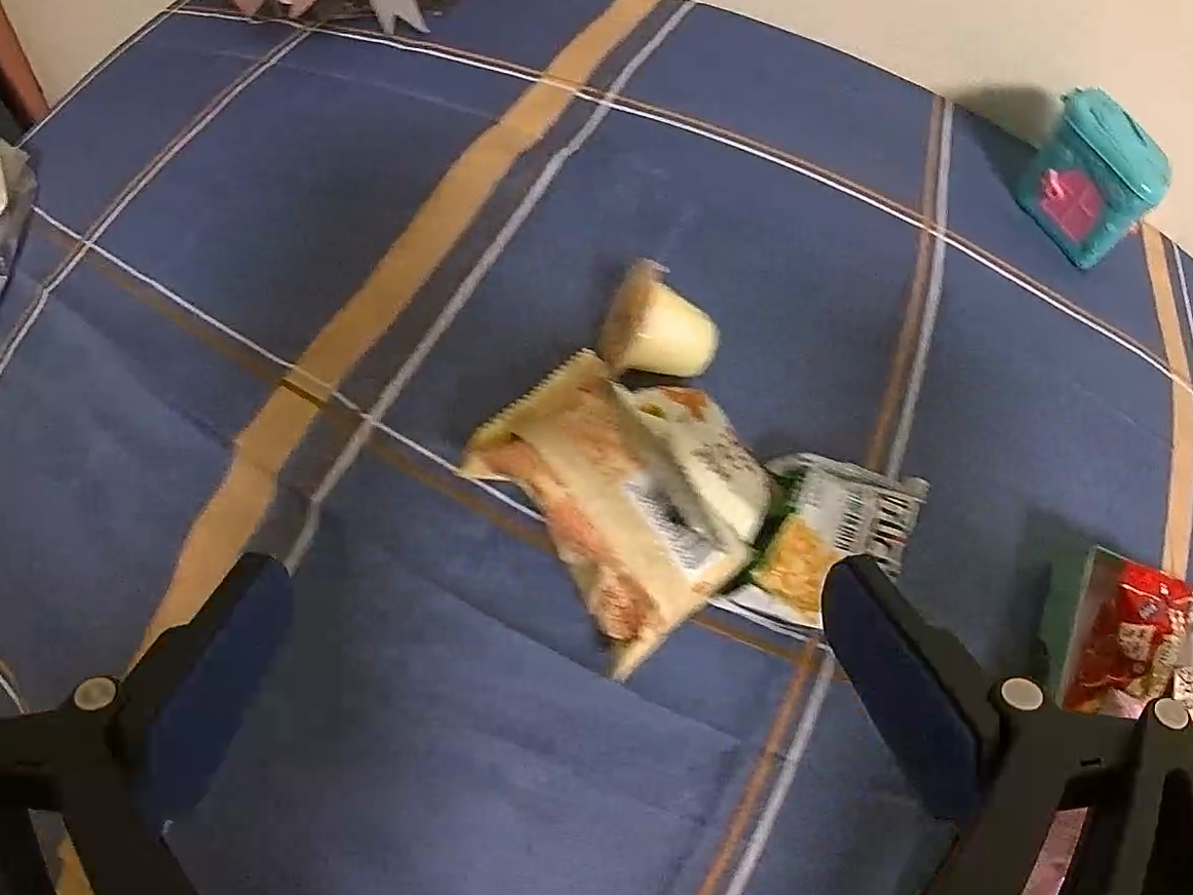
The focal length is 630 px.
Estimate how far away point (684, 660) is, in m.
0.205
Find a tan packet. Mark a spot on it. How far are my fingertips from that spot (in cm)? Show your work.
Where the fingertips would meet: at (551, 542), depth ≈ 13.1 cm
Tan packet: at (644, 552), depth ≈ 18.7 cm
Ahead = object depth − fingertip depth = 18.7 − 13.1 = 5.6 cm
Right of the fingertips ≈ 2.8 cm
Down from the fingertips ≈ 1.9 cm
Distance = √(ahead² + right² + down²) = √(5.6² + 2.8² + 1.9²) = 6.5 cm
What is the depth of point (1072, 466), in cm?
23.0
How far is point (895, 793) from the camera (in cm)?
17.4
